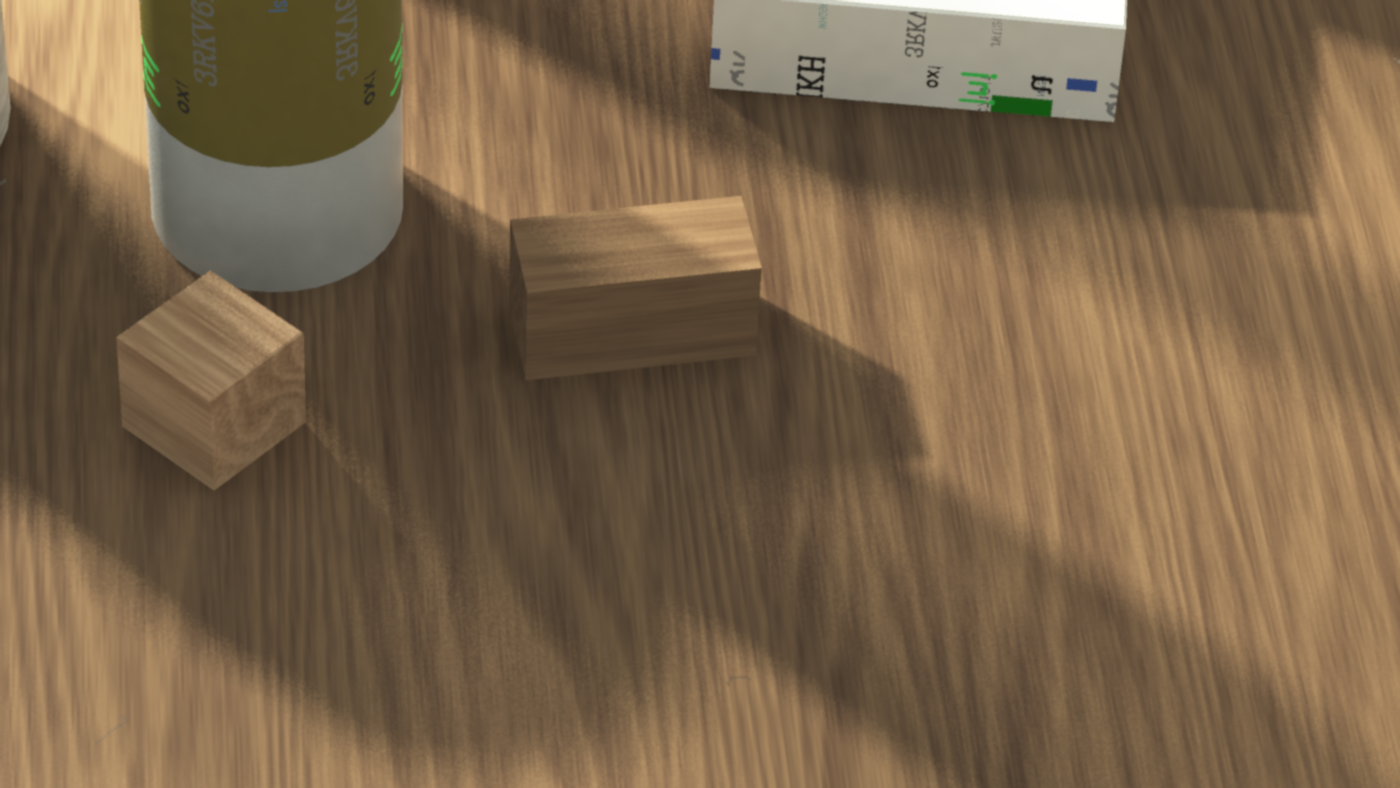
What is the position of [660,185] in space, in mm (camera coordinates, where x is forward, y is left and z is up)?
(1227, 9, 50)

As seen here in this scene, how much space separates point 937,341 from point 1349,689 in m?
0.137

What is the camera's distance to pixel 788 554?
114.3cm

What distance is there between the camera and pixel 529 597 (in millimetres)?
1132

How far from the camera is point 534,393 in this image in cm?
117.6

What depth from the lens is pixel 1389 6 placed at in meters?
1.283

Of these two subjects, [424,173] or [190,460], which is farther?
[424,173]

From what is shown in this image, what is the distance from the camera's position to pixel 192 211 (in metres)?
1.186

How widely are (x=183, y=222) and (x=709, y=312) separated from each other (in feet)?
0.412

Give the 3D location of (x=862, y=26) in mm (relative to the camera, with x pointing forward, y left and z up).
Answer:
(1233, -39, 89)

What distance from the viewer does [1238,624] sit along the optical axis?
1133mm

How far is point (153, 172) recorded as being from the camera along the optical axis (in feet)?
3.919

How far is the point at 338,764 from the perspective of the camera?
1.096 metres

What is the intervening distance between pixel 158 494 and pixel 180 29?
0.343 ft

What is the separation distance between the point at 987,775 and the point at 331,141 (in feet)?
0.700

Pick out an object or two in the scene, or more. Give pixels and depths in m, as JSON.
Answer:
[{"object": "cube", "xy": [212, 379], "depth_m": 1.134}]

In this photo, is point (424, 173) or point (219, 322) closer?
point (219, 322)
